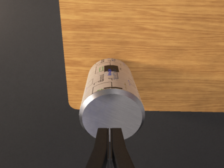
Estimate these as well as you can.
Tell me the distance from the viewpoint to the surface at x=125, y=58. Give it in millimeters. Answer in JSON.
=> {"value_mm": 261}
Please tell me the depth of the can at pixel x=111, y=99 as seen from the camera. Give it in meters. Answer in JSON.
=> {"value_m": 0.166}
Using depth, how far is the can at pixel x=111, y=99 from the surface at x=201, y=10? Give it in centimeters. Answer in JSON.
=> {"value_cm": 18.8}
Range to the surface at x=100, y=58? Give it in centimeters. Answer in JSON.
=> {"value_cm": 25.9}
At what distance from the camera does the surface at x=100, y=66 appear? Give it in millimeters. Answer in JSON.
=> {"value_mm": 228}
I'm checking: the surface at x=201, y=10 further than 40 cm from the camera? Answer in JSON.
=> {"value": false}
